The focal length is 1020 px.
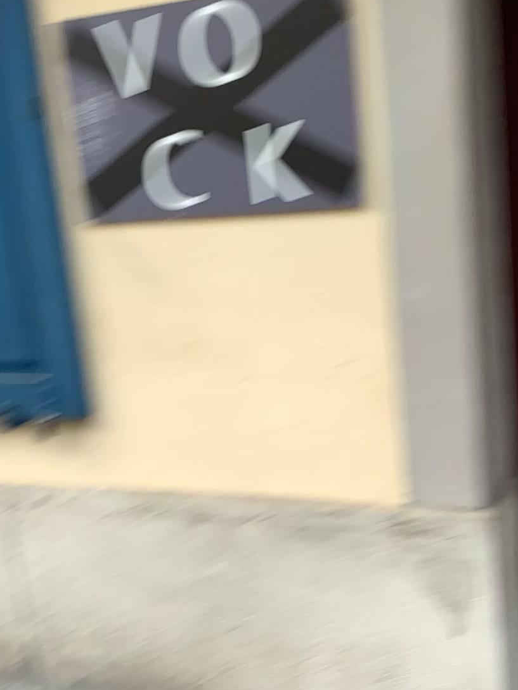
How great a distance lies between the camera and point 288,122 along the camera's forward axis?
1.80 metres

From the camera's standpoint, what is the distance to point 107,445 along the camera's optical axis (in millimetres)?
2160

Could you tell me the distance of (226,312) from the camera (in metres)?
1.96

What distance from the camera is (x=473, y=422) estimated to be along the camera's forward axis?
1820mm

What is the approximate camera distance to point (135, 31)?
74.1 inches

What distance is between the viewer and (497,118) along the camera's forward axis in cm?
187

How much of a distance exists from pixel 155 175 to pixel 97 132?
0.15 meters

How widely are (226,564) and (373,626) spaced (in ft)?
1.07

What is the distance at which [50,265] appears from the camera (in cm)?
208

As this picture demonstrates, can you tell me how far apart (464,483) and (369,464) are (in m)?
0.18

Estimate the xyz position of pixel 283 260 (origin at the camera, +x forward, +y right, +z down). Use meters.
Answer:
(1.89, 0.05, -0.16)

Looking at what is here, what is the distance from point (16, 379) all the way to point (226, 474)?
51 centimetres

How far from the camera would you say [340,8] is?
1715 mm

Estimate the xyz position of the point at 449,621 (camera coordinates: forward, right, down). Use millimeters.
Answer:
(1898, 360, 523)

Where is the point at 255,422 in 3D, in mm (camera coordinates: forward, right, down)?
(1991, -8, 151)

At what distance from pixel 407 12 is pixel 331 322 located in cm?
55

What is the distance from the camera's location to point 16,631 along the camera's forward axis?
7.83 feet
